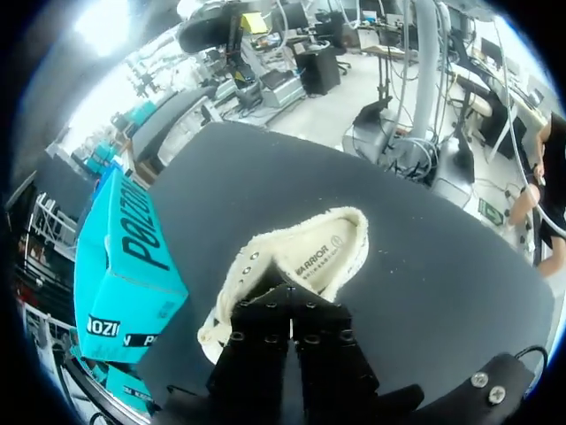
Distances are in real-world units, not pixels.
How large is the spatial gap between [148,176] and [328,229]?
125.7cm

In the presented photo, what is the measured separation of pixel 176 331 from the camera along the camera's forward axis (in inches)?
9.56

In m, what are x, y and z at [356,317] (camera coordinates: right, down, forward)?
(0.085, 0.124, 0.193)

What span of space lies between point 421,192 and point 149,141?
1291 millimetres

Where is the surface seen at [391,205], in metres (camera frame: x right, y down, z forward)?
(0.155, -0.015, 0.248)

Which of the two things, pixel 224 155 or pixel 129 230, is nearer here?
pixel 129 230

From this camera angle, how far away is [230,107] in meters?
2.008

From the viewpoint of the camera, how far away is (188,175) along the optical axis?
43.8cm

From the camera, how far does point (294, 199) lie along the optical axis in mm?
303

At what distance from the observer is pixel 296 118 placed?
1.530 metres

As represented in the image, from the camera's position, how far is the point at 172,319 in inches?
9.86

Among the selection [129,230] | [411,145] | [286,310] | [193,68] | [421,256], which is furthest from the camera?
[193,68]

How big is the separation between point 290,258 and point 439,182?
0.924 metres

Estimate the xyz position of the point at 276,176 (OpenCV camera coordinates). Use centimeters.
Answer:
(-1.9, -7.2, 33.9)

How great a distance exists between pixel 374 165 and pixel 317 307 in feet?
0.918

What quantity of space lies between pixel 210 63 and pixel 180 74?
2.179 ft

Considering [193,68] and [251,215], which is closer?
[251,215]

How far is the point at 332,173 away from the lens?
306 millimetres

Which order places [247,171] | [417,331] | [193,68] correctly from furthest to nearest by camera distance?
[193,68]
[247,171]
[417,331]

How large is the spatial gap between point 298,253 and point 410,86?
2.384 meters

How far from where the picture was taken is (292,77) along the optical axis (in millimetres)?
1486

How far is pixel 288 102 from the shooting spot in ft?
5.174
